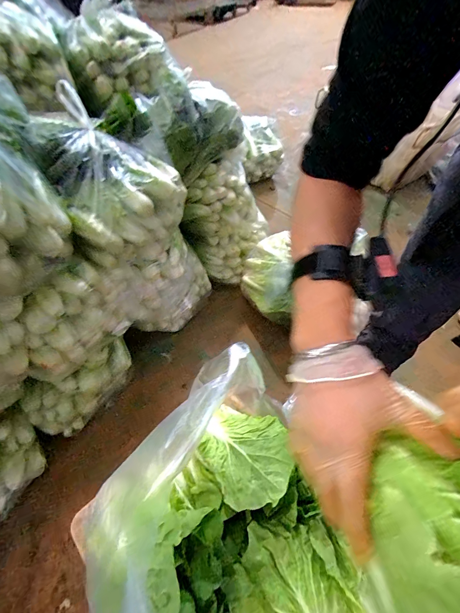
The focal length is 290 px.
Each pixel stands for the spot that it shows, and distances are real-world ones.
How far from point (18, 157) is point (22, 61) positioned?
0.382m

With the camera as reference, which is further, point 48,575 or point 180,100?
point 180,100

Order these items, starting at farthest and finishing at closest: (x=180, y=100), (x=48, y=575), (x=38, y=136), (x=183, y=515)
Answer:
(x=180, y=100)
(x=48, y=575)
(x=38, y=136)
(x=183, y=515)

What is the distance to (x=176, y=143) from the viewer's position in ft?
2.661

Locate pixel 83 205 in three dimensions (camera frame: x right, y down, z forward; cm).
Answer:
(-30.9, -21.4, 60.4)

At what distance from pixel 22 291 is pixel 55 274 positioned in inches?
2.53

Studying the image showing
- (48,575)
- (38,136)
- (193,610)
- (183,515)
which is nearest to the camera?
(193,610)

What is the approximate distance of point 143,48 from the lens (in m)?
0.860

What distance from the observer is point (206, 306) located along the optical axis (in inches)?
41.45

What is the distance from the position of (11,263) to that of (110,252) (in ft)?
0.633

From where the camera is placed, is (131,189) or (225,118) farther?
(225,118)

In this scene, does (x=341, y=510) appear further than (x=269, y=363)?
No

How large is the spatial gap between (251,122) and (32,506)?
1821mm

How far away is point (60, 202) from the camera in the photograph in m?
0.573

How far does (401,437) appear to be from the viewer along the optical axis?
0.222 meters

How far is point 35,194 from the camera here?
0.510 metres

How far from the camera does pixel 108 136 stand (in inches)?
26.33

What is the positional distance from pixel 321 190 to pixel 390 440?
0.236m

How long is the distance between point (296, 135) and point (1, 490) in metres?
2.393

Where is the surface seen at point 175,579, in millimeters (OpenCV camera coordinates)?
(-60, 301, 315)

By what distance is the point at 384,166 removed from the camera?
295mm

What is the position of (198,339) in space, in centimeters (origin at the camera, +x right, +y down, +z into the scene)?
(-11.1, 11.9, 102.0)

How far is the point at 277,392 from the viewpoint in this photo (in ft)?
3.156
